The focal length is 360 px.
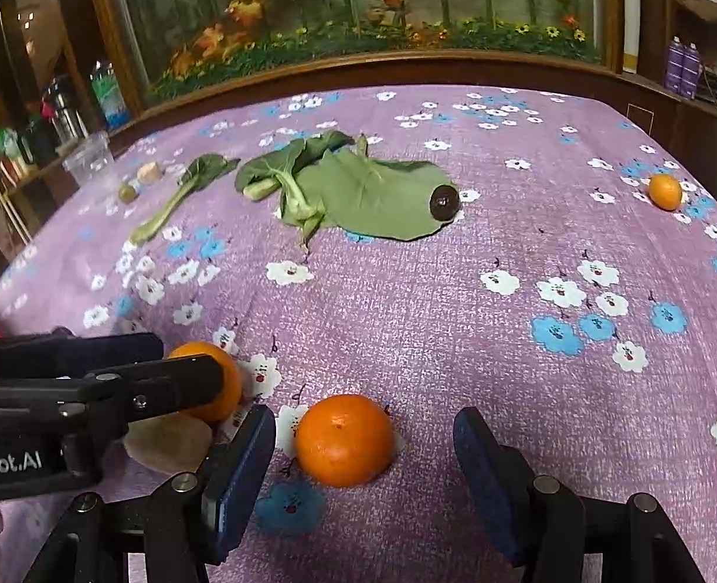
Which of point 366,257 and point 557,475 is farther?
point 366,257

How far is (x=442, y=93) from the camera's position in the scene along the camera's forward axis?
45.0 cm

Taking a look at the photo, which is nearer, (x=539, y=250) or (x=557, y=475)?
(x=557, y=475)

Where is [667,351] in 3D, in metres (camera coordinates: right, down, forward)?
(0.159, 0.027, 0.132)

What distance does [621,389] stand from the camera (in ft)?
0.414

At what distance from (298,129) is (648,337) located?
41.9cm

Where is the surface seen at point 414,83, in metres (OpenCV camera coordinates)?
(0.180, -0.683, 1.029)

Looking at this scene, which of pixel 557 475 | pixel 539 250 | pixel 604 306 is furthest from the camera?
pixel 539 250

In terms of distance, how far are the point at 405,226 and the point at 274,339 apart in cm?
11.2

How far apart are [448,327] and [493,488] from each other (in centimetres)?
10.0

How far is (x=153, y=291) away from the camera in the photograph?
222 millimetres

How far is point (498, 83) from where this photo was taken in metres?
0.975

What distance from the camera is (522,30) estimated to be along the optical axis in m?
0.886

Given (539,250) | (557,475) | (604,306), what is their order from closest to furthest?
(557,475) < (604,306) < (539,250)

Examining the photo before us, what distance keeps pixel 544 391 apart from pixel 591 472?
42 millimetres

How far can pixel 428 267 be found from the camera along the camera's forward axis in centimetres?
19.9

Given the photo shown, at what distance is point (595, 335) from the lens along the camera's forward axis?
14.9 cm

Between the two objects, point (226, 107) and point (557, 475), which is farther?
point (226, 107)

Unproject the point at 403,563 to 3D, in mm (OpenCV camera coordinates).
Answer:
(15, 91, 96)

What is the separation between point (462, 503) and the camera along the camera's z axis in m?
0.108

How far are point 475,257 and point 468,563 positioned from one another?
158 millimetres

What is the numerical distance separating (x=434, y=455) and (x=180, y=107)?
144.5 cm

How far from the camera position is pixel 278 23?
979 mm
